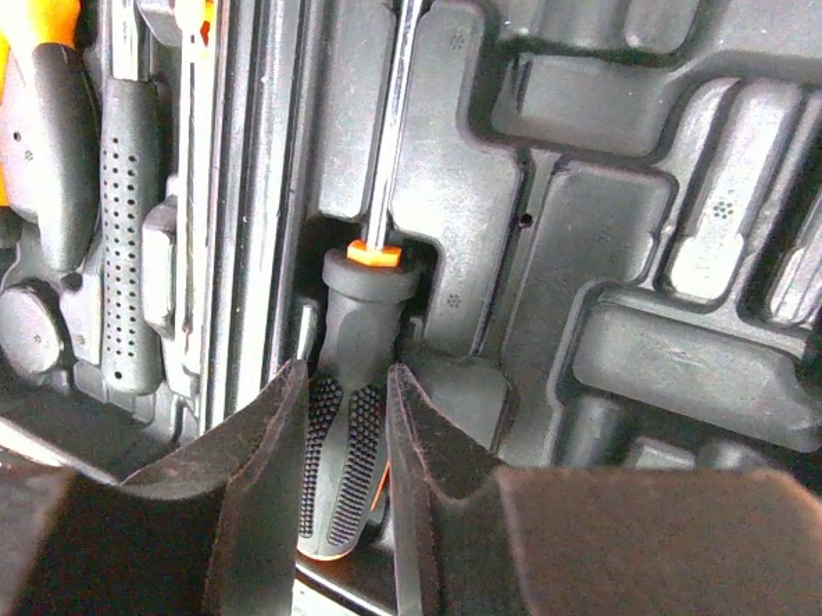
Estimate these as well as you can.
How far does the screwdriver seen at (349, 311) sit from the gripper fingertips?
0.028 metres.

